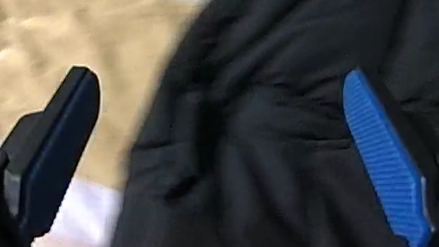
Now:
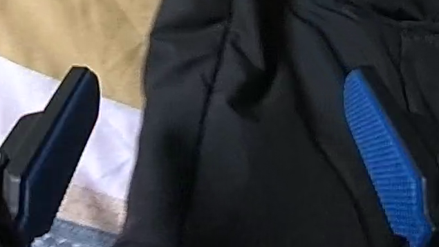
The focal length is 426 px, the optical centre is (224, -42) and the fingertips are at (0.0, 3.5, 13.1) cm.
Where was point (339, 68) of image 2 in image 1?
[252, 177]
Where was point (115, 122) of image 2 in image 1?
[105, 199]
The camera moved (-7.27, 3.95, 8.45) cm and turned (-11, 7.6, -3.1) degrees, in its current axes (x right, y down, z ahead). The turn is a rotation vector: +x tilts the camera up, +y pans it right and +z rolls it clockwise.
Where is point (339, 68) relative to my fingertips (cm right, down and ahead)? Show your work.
Same point in image 1: (252, 177)
Lens distortion: large, but it has little effect on this depth
Corrected for the turn = (252, 177) rotated by (11, -7.6, 3.1) degrees = (186, 82)
Parallax in x = 186 - 339 = -153 px
Pixels from centre = 186 - 224 = -38 px
Depth = (focal length * move right - pixels from centre * move ahead) / parallax = (426 * (-7.27) - (-38) * 8.45) / (-153) = (-3097.02 - (-321.1)) / (-153) = -2775.92 / (-153) = 18.1 cm
Right of the camera: about 5.2 cm
Down from the camera: about 4.9 cm
Offset = (right, down, depth) - fingertips = (5.2, 4.9, 18.1) - (0.0, 3.5, 13.1) = (5.2, 1.4, 5.0) cm
Between the fingers? no
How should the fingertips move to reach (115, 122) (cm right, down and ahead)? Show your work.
Same point in image 1: (105, 199)
Lens distortion: too large to triangulate
Estimated depth: about 19.8 cm
Right of the camera: about -5.5 cm
Down from the camera: about 8.2 cm
Offset = (right, down, depth) - fingertips = (-5.5, 8.2, 19.8) - (0.0, 3.5, 13.1) = (-5.5, 4.7, 6.7) cm
Between the fingers? no
